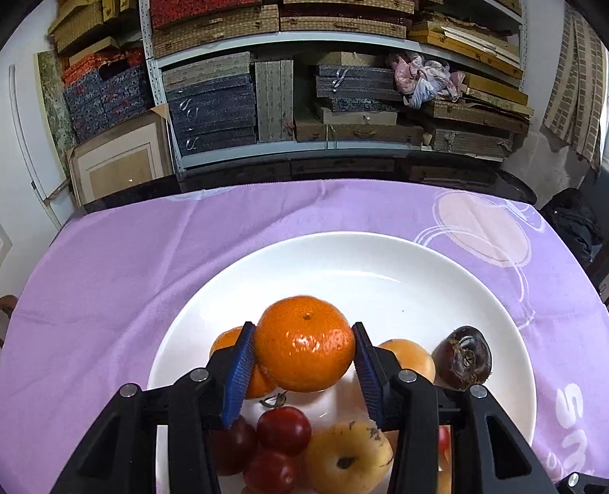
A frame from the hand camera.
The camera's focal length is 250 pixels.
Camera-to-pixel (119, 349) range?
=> 147mm
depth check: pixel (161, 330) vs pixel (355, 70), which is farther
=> Pixel (355, 70)
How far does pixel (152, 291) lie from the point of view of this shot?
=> 215mm
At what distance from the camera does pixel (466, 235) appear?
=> 255mm
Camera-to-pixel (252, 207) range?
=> 307mm
